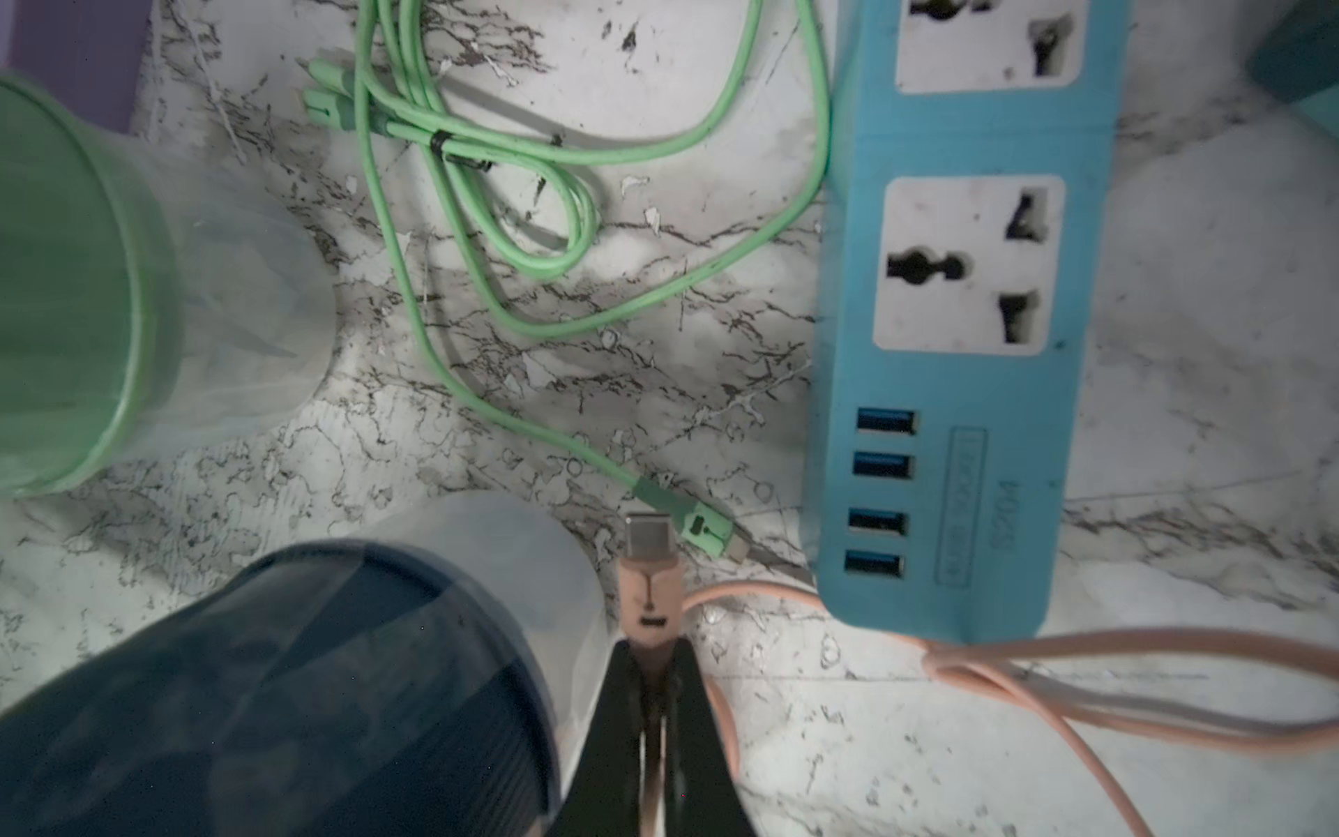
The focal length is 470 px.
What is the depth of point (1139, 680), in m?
0.128
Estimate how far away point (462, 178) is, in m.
0.146
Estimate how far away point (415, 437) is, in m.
0.163
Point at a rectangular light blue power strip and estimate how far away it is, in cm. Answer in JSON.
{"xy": [978, 88], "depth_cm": 9.6}
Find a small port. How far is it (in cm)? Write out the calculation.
Location: (895, 466)
Edge pixels: (854, 462), (913, 468)
Span in pixels = sqrt((913 - 854)**2 + (468 - 462)**2) = 59 px
Actual span ~ 1.3 cm
Distance from the camera = focal length * actual span / span in pixels = 470 * 1.3 / 59 = 10.4 cm
